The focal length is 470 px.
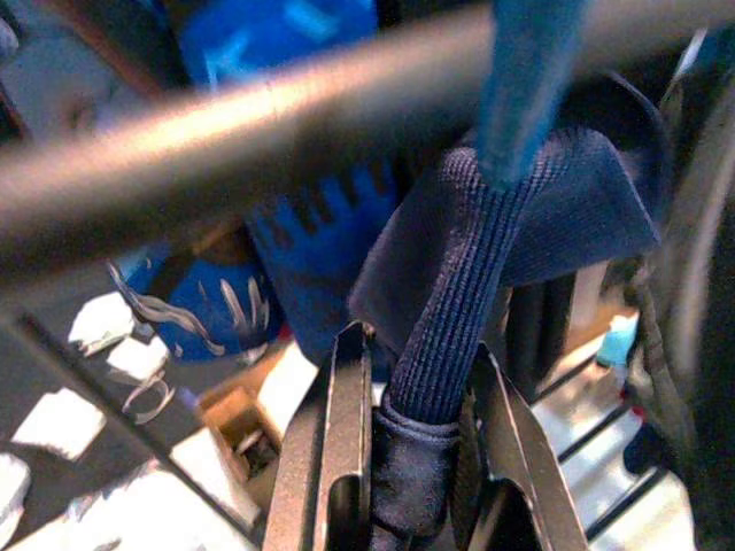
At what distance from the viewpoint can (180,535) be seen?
90.7 cm

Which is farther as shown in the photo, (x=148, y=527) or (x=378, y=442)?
(x=148, y=527)

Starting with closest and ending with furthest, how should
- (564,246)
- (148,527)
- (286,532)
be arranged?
(286,532) < (564,246) < (148,527)

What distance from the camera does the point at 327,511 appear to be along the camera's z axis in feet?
0.209

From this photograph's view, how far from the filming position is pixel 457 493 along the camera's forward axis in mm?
79

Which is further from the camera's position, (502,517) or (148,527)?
(148,527)

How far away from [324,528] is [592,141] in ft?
0.244

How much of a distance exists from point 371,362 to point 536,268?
4.2 cm

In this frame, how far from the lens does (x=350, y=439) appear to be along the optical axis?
0.072 m

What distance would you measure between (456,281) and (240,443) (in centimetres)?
93.6

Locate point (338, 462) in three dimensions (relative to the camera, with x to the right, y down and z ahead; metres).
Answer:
(-0.005, 0.028, 0.069)

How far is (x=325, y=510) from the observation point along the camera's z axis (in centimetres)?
6.3

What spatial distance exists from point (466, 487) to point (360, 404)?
2.1 centimetres

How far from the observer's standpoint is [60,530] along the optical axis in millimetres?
903

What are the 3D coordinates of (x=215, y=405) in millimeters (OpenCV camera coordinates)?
(-308, 263, 934)

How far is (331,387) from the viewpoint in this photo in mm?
80

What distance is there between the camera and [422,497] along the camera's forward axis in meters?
0.080

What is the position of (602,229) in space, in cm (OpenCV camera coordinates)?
(4.4, -0.8, 8.8)

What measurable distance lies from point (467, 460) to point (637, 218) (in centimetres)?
5.4

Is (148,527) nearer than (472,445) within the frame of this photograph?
No

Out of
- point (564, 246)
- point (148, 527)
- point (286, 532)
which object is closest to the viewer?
point (286, 532)

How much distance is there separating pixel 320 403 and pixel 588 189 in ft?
0.196

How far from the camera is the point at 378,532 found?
8.0 centimetres
